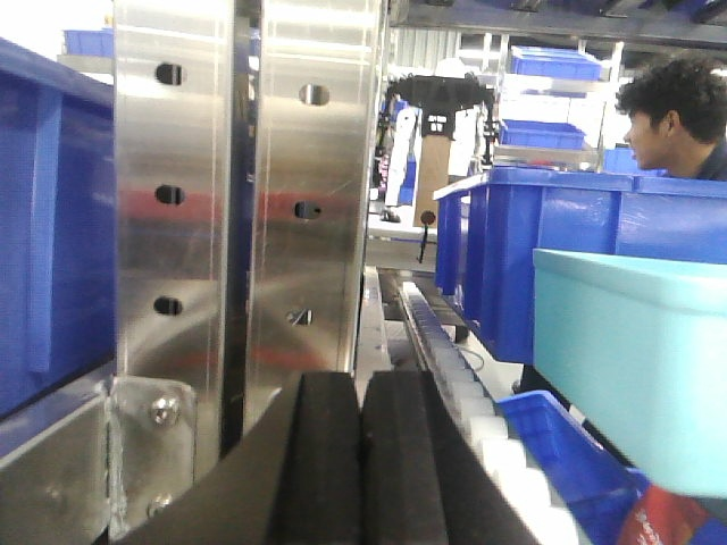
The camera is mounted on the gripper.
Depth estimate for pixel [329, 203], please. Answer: 243 mm
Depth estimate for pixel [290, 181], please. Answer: 240 mm
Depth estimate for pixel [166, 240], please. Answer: 252 mm
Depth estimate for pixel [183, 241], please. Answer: 249 mm
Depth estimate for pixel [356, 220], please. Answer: 244 mm
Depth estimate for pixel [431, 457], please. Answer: 86 mm
